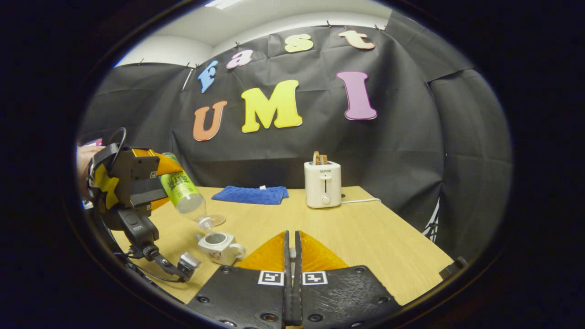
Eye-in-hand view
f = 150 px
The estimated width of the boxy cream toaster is 12 centimetres.
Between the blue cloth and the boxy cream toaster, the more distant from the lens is the blue cloth.
